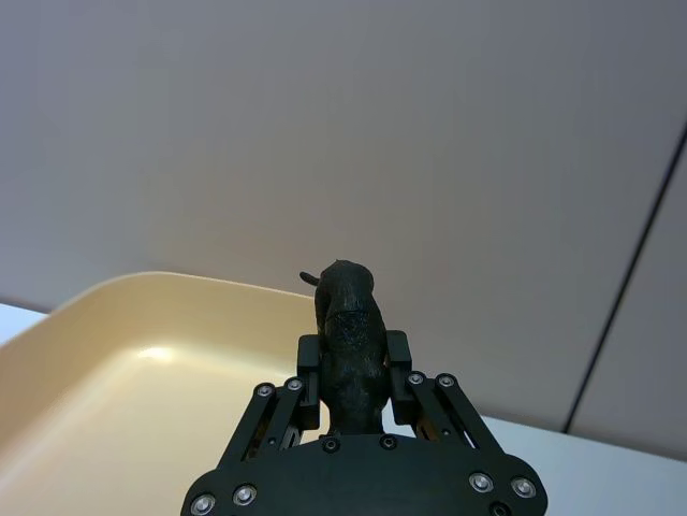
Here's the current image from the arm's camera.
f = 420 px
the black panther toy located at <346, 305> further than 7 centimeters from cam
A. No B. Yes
B. Yes
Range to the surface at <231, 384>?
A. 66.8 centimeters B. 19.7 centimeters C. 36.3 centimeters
C. 36.3 centimeters
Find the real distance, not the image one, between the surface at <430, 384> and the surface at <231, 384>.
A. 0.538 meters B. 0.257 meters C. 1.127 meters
B. 0.257 meters
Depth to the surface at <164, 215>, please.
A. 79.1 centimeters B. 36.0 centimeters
B. 36.0 centimeters
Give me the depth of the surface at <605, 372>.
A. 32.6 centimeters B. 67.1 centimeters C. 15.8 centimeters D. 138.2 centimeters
A. 32.6 centimeters
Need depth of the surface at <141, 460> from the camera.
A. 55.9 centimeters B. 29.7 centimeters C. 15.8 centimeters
B. 29.7 centimeters
